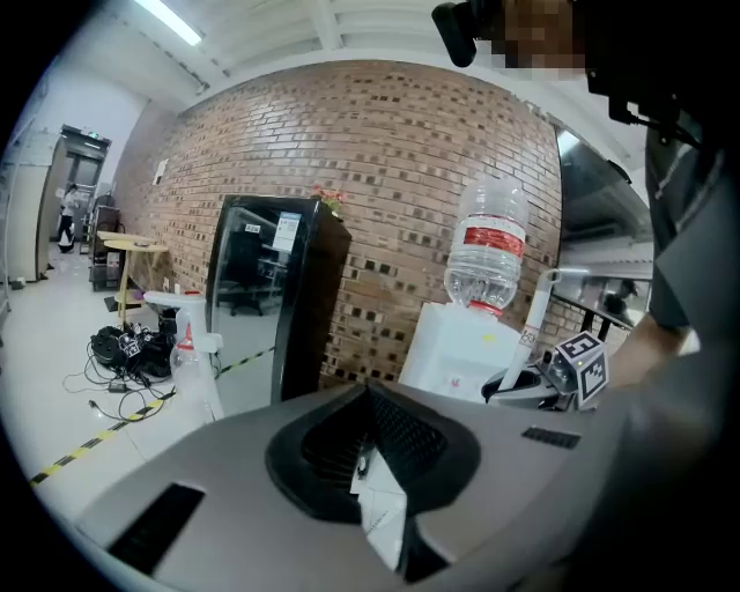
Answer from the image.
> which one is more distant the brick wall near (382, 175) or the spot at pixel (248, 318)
It would be the brick wall near (382, 175).
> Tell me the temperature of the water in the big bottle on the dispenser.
I can't tell the water's temperature from a photo.
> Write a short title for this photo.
Water Dispenser Beside a Brick Wall
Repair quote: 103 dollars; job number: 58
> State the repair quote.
103 dollars
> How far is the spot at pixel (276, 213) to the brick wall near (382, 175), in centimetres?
It comes to 61.5cm.
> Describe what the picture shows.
A fisheye view of an indoor space shows a brick wall with a black glass-door cabinet and a water dispenser in front of it, a pile of black cables on the floor, and a gripper device in the foreground.
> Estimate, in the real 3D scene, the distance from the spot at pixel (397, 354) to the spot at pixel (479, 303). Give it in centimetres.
Straight line: 53.1cm.
